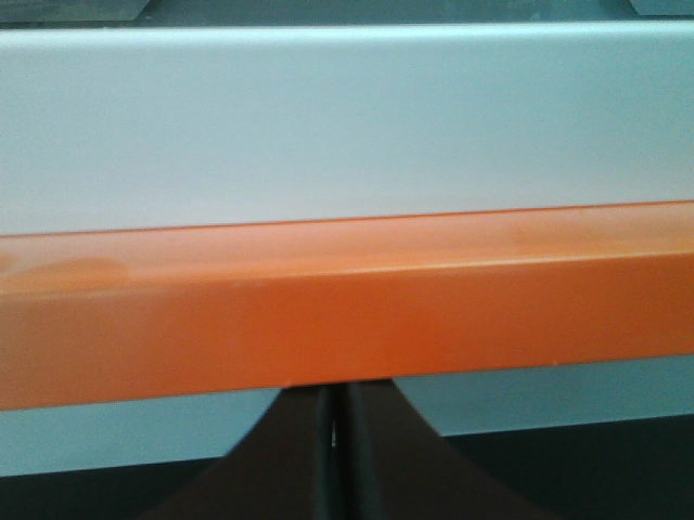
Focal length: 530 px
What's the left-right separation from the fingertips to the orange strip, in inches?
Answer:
Should be 1.3 inches to the left.
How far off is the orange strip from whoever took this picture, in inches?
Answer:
Depth: 3.3 inches.
